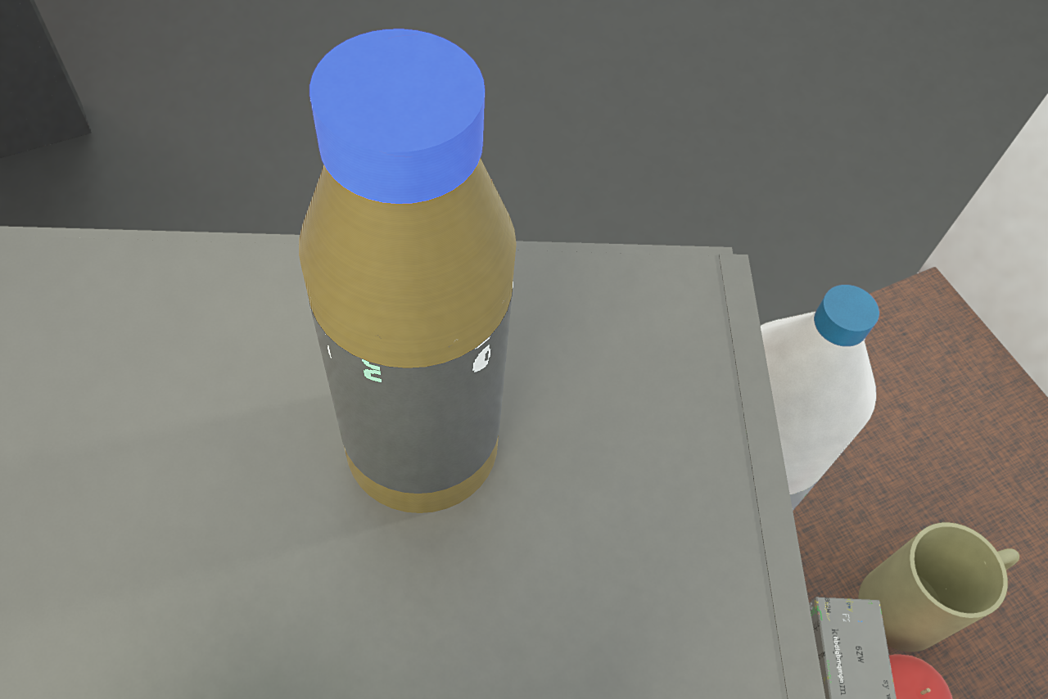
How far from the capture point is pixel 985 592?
0.67 m

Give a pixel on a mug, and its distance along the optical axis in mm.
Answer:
(946, 577), 716 mm

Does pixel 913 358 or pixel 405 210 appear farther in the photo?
pixel 913 358

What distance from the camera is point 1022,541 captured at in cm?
76.8

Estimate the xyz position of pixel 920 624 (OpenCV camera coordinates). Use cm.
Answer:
(28.5, 19.8, 66.4)

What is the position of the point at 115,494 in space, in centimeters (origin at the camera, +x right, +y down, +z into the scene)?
(-11.7, 4.2, 26.5)

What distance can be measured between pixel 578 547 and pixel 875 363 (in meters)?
0.66

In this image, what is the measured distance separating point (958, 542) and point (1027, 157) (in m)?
0.33

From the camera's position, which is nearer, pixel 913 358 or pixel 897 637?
pixel 897 637

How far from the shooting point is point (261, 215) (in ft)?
5.43

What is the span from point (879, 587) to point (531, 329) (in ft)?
1.67

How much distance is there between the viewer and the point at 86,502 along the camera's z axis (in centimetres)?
26.3

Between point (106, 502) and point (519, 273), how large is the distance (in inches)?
5.75

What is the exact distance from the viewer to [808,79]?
76.14 inches

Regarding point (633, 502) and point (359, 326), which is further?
point (633, 502)

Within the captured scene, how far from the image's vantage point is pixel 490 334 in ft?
0.66

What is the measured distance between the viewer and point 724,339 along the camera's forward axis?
1.005ft

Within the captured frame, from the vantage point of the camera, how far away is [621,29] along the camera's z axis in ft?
6.49
